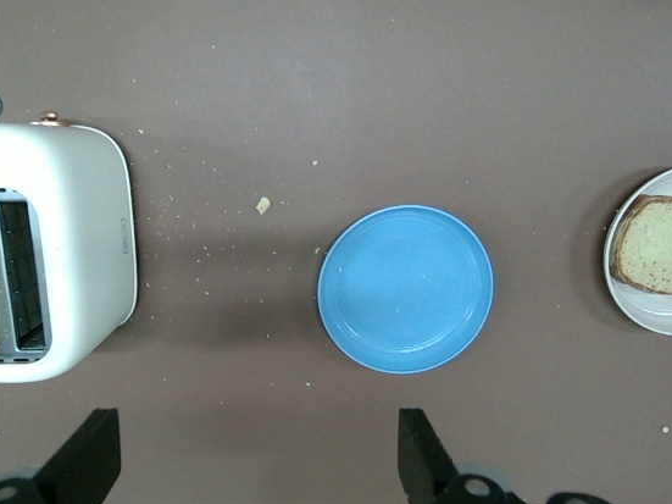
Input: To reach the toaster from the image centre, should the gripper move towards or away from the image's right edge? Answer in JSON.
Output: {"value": "away from"}
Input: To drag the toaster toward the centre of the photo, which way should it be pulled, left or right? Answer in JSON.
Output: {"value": "right"}
